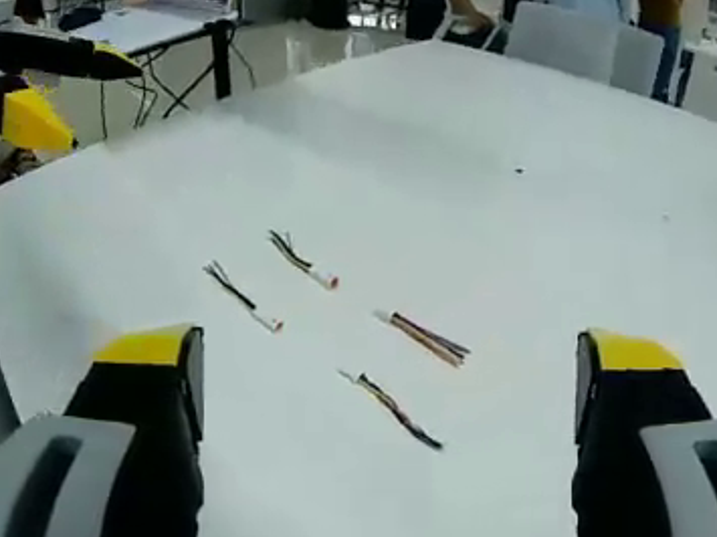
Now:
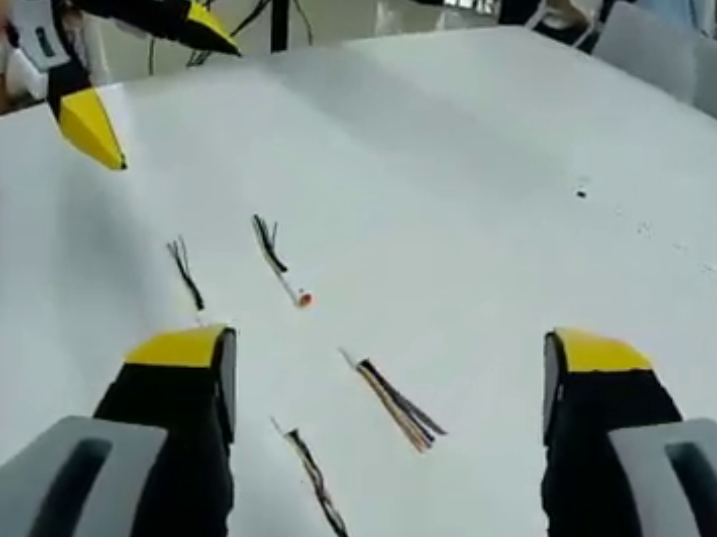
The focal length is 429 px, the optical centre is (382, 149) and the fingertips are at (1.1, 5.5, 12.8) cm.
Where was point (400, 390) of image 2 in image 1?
[427, 329]
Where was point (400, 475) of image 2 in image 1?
[448, 386]
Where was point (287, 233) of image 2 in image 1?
[299, 238]
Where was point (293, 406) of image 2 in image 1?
[350, 359]
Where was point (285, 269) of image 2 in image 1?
[310, 265]
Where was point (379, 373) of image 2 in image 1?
[409, 320]
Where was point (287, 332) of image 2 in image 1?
[325, 308]
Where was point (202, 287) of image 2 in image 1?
[246, 291]
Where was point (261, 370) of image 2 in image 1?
[317, 339]
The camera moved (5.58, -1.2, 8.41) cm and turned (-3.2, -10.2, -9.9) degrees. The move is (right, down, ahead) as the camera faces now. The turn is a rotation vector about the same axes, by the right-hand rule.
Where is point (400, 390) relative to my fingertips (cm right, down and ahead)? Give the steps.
Same point in image 1: (427, 329)
Lens distortion: significant, but it mostly cancels in the depth
Without the rotation = (427, 329) rotated by (3.2, 10.2, 9.9) degrees = (474, 318)
Disparity in x = 474 - 400 = 74 px
Pixels from centre = 474 - 382 = 92 px
Depth = (focal length * move right - pixels from centre * move ahead) / disparity = (429 * 5.58 - 92 * 8.41) / 74 = (2393.82 - 773.72) / 74 = 1620.1 / 74 = 21.9 cm
Right of the camera ~ 1.0 cm
Down from the camera ~ 13.9 cm
Offset = (right, down, depth) - fingertips = (1.0, 13.9, 21.9) - (1.1, 5.5, 12.8) = (-0.1, 8.4, 9.1) cm
Between the fingers? no
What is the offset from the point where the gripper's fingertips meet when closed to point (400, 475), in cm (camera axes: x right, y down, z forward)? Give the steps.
Same point in image 1: (448, 386)
Lens distortion: too large to triangulate
Depth ~ 17.8 cm
Right of the camera ~ 0.9 cm
Down from the camera ~ 17.2 cm
Offset = (right, down, depth) - fingertips = (0.9, 17.2, 17.8) - (1.1, 5.5, 12.8) = (-0.2, 11.7, 5.0) cm
Between the fingers? no
